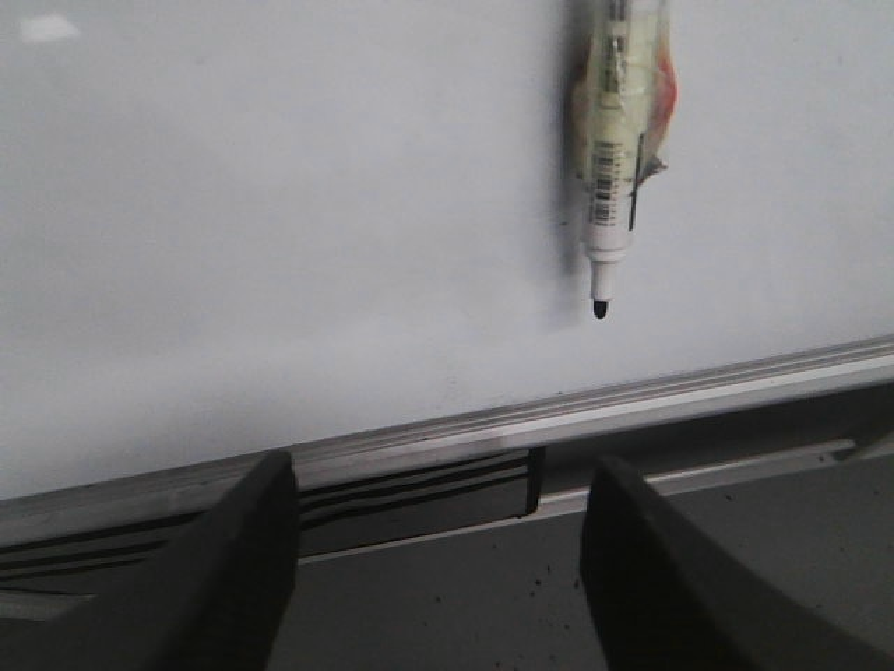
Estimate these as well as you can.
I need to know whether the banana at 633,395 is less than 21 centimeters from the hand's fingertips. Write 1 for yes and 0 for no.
Can't see any banana.
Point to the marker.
618,155
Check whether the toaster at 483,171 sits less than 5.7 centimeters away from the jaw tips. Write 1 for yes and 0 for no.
Toaster not found.
